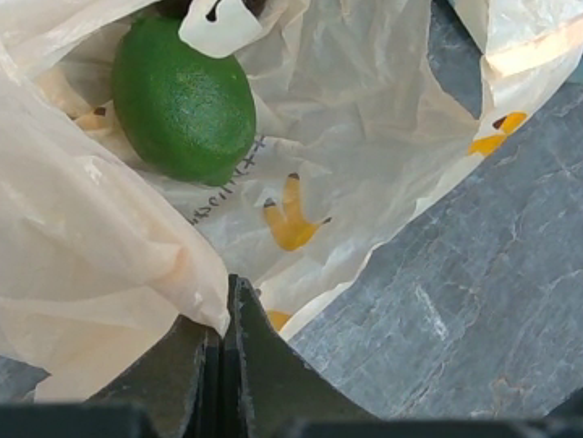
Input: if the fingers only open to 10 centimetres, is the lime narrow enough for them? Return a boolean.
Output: True
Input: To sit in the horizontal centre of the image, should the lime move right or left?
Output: Right.
